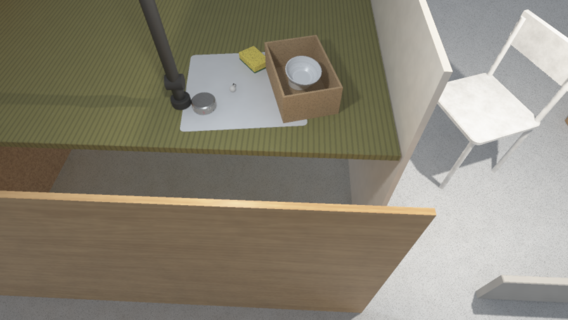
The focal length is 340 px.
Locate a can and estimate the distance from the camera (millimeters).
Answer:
[203, 103], 1192 millimeters

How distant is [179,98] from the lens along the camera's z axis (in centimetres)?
118.9

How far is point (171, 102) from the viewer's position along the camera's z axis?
1.204m

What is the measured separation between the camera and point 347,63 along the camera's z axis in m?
1.373

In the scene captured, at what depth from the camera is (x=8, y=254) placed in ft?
3.975

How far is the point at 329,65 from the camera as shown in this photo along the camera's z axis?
118.5 cm

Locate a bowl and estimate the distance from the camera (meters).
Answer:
[303,70], 1.195 meters

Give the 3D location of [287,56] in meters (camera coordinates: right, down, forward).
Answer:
(0.013, -0.401, 1.323)

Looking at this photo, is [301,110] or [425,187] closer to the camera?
[301,110]

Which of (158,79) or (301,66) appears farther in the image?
(158,79)

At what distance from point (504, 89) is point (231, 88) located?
5.178 feet

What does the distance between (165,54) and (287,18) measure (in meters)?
0.727

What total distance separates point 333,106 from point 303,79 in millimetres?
139

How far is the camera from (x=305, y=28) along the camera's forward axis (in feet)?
4.978

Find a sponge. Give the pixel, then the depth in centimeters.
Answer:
(253,59), 133.8 centimeters

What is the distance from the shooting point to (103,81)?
1312 mm

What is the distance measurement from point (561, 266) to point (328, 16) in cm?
175.2

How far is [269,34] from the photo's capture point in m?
1.492

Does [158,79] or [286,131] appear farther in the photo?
[158,79]

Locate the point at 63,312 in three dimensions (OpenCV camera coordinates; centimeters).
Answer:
(-107.2, 73.7, 166.0)
